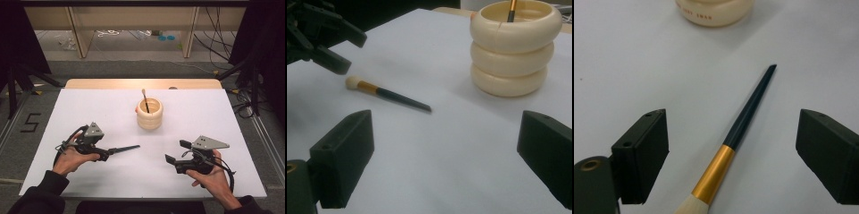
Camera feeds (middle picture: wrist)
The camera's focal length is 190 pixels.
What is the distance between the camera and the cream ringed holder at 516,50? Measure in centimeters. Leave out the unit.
21.2
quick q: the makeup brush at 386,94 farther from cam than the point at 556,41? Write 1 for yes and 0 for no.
0
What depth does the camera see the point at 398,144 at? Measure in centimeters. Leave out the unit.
23.4
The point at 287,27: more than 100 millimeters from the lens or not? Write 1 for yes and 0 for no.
1
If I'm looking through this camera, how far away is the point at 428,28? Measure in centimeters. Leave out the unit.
48.8
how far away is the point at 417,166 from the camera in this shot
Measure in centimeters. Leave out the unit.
20.8
